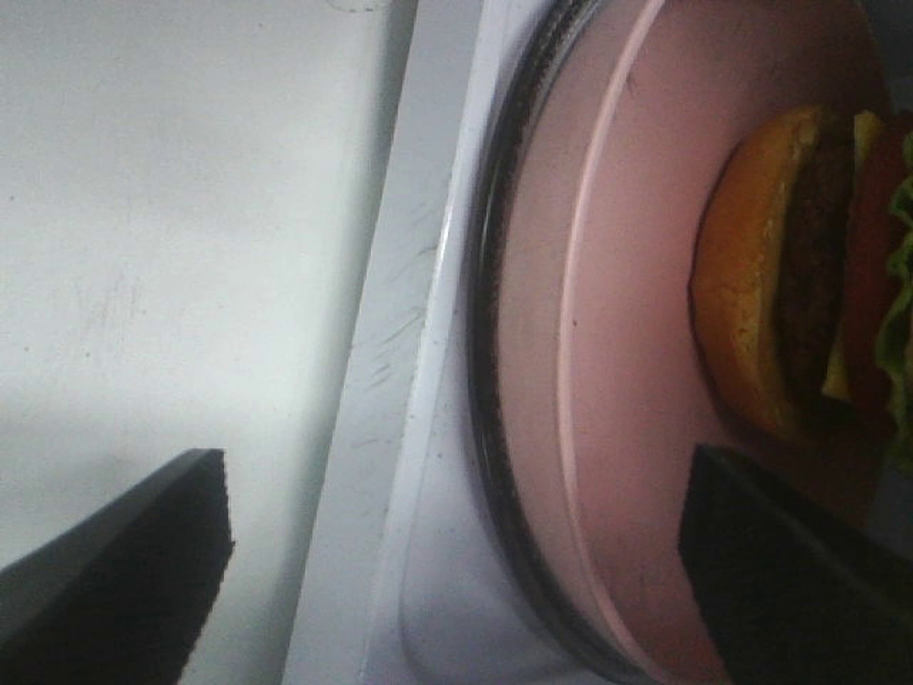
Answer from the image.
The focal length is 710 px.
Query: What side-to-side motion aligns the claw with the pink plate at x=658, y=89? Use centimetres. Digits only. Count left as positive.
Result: -5.7
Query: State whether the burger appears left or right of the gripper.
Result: right
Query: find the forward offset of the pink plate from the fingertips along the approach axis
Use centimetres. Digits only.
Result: 10.1
